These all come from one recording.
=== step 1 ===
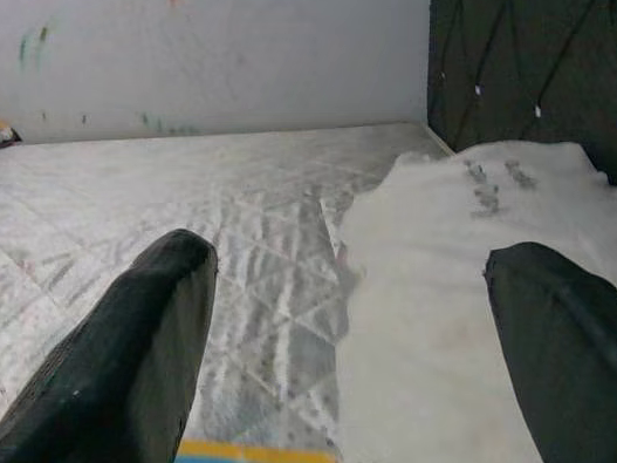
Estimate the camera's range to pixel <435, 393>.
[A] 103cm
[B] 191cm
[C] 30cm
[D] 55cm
[C]
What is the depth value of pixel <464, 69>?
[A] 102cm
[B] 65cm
[A]
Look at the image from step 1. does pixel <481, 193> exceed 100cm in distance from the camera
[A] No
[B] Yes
[A]
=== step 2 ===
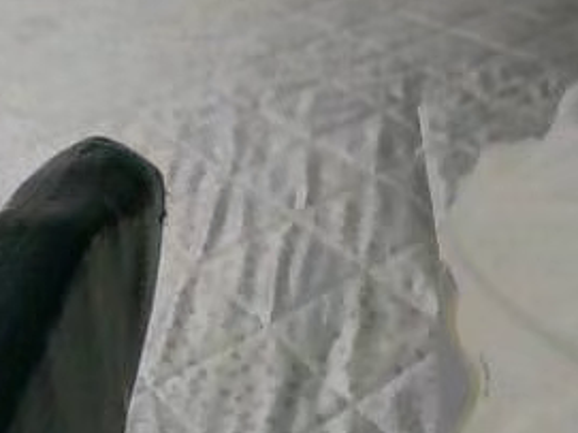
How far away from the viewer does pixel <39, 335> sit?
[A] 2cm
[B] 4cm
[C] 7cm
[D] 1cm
[C]
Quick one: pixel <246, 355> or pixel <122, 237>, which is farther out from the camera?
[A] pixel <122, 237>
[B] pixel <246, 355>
[B]
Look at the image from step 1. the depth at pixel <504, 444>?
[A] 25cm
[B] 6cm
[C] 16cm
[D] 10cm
[A]
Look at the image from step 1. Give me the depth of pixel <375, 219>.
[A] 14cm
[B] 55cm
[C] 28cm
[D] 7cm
[B]
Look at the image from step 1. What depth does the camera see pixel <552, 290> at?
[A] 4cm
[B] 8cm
[B]
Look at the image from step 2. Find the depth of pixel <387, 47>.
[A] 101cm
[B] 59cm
[A]
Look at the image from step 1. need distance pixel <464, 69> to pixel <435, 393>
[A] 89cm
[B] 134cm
[A]
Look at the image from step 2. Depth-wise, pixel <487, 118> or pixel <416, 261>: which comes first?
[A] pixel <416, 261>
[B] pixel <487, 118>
[A]
